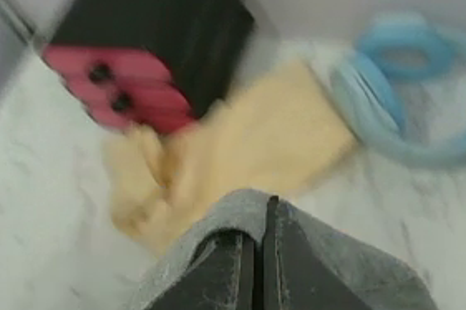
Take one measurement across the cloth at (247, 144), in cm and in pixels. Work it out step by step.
Real size: about 29.4 cm
Edges: (112, 206), (332, 106)
Size in the image = sqrt((332 - 112)^2 + (206 - 106)^2) = 242 px
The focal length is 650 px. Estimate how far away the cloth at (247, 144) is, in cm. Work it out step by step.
Depth = focal length * real size / size in the image = 650 * 29.4 / 242 = 79.0 cm
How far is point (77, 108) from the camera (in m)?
0.966
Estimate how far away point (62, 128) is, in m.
0.948
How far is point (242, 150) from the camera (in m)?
0.788
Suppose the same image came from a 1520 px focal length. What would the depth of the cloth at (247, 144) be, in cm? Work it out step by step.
Depth = focal length * real size / size in the image = 1520 * 29.4 / 242 = 184.7 cm
